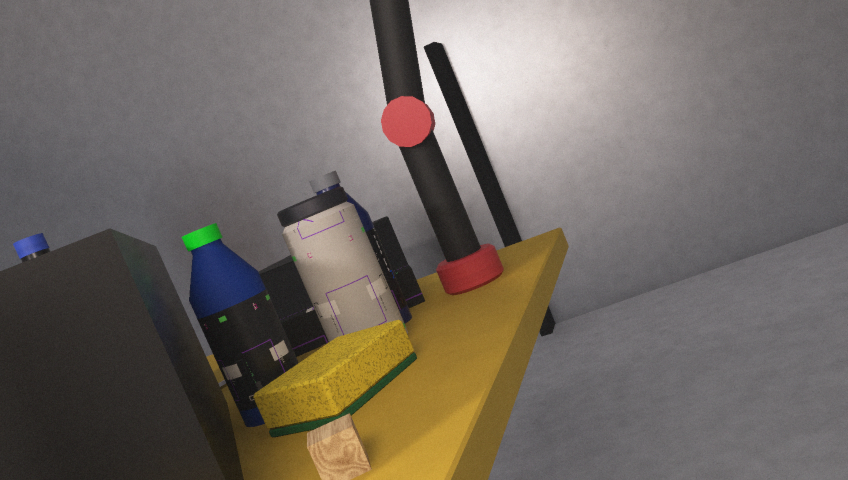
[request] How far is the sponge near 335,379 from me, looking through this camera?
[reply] Maybe 51.5 centimetres.
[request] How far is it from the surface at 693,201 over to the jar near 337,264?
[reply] Roughly 283.1 centimetres.
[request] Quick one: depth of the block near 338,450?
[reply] Looks like 40.1 centimetres.
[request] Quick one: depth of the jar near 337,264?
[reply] Its depth is about 64.4 centimetres.
